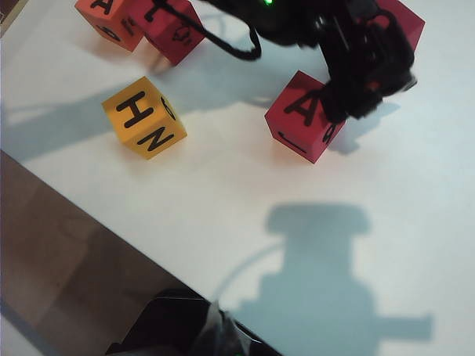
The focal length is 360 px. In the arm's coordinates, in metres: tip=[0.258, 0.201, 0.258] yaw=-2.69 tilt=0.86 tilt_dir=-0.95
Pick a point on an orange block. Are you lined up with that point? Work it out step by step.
Orange block: at (106, 16)
Spot straight below the gripper: (297, 304)
Gap right in the picture: about -0.184 m
Gap up in the picture: about 0.277 m
Picture right, in the arm's axes = (cos(yaw), sin(yaw)) = (cos(-2.69), sin(-2.69)) = (-0.900, -0.436)
Picture up, in the arm's axes = (-sin(yaw), cos(yaw)) = (0.436, -0.900)
Move = gap right * picture right + gap up * picture up = -0.184 * (-0.900, -0.436) + 0.277 * (0.436, -0.900) = (0.286, -0.169) m
New position = tip + move = (0.258, 0.201) + (0.286, -0.169) = (0.544, 0.032) m
Length of the move = sqrt(0.286^2 + (-0.169)^2) = 0.332 m
Lined up (within 0.02 m)? 0.332 >= 0.02, so no
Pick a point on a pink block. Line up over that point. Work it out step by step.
Pink block: at (299, 124)
Spot straight below the gripper: (297, 304)
Gap right in the picture: about 0.008 m
Gap up in the picture: about 0.144 m
Picture right, in the arm's axes = (cos(yaw), sin(yaw)) = (cos(-2.69), sin(-2.69)) = (-0.900, -0.436)
Picture up, in the arm's axes = (-sin(yaw), cos(yaw)) = (0.436, -0.900)
Move = gap right * picture right + gap up * picture up = 0.008 * (-0.900, -0.436) + 0.144 * (0.436, -0.900) = (0.056, -0.133) m
New position = tip + move = (0.258, 0.201) + (0.056, -0.133) = (0.314, 0.068) m
Length of the move = sqrt(0.056^2 + (-0.133)^2) = 0.144 m
Lined up already (within 0.02 m)? 0.144 >= 0.02, so no
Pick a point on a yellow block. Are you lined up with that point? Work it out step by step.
Yellow block: at (143, 117)
Spot straight below the gripper: (297, 304)
Gap right in the picture: about -0.134 m
Gap up in the picture: about 0.162 m
Picture right, in the arm's axes = (cos(yaw), sin(yaw)) = (cos(-2.69), sin(-2.69)) = (-0.900, -0.436)
Picture up, in the arm's axes = (-sin(yaw), cos(yaw)) = (0.436, -0.900)
Move = gap right * picture right + gap up * picture up = -0.134 * (-0.900, -0.436) + 0.162 * (0.436, -0.900) = (0.191, -0.087) m
New position = tip + move = (0.258, 0.201) + (0.191, -0.087) = (0.449, 0.114) m
Length of the move = sqrt(0.191^2 + (-0.087)^2) = 0.210 m
Lined up (within 0.02 m)? 0.210 >= 0.02, so no
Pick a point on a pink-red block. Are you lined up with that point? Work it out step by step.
Pink-red block: at (411, 23)
Spot straight below the gripper: (297, 304)
Gap right in the picture: about 0.101 m
Gap up in the picture: about 0.225 m
Picture right, in the arm's axes = (cos(yaw), sin(yaw)) = (cos(-2.69), sin(-2.69)) = (-0.900, -0.436)
Picture up, in the arm's axes = (-sin(yaw), cos(yaw)) = (0.436, -0.900)
Move = gap right * picture right + gap up * picture up = 0.101 * (-0.900, -0.436) + 0.225 * (0.436, -0.900) = (0.007, -0.247) m
New position = tip + move = (0.258, 0.201) + (0.007, -0.247) = (0.265, -0.046) m
Length of the move = sqrt(0.007^2 + (-0.247)^2) = 0.247 m
Lined up (within 0.02 m)? 0.247 >= 0.02, so no
